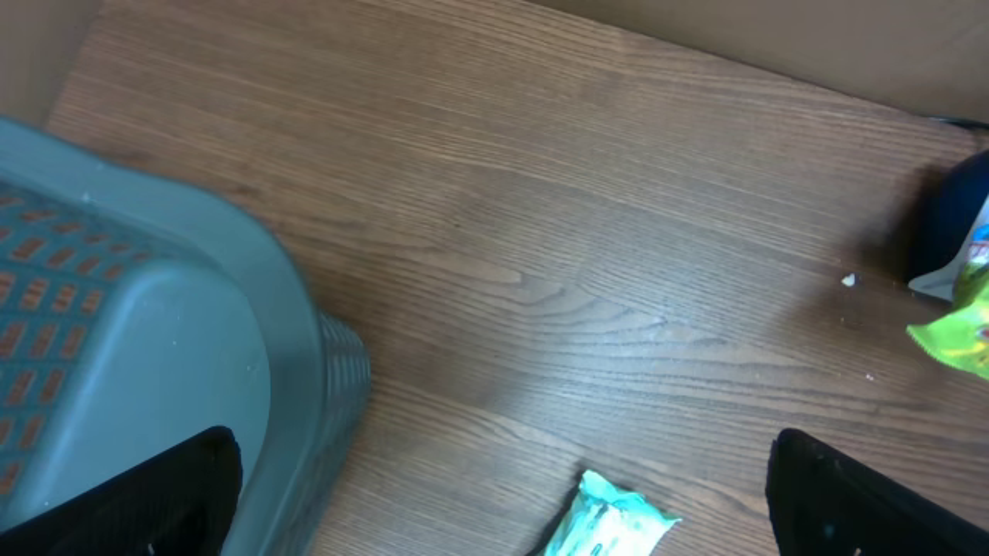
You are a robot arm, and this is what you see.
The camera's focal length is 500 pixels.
Determine the lateral and vertical displacement of the end effector required to align it with the teal packet in the end effector's frame.
(a) left 3.5in and up 10.5in (b) right 3.5in and down 10.5in (c) right 3.5in and up 10.5in (d) left 3.5in and down 10.5in
Answer: (b) right 3.5in and down 10.5in
I need the approach-axis distance from the fingertips to the teal packet.
(a) 7.5in (b) 3.0in (c) 4.7in (d) 1.9in
Answer: (a) 7.5in
